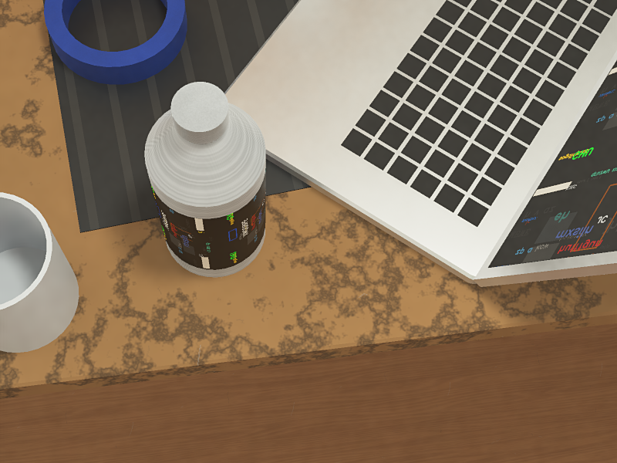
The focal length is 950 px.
Query: Estimate the camera's range to the bottle at <208, 181>. Give it in m.
Result: 0.524
Query: Along the viewing direction, how far away is the surface at <268, 211>? Give it in m.
Result: 0.664
Query: How far off is the surface at <133, 79> from whoever took this picture? Give it in m.
Result: 0.693
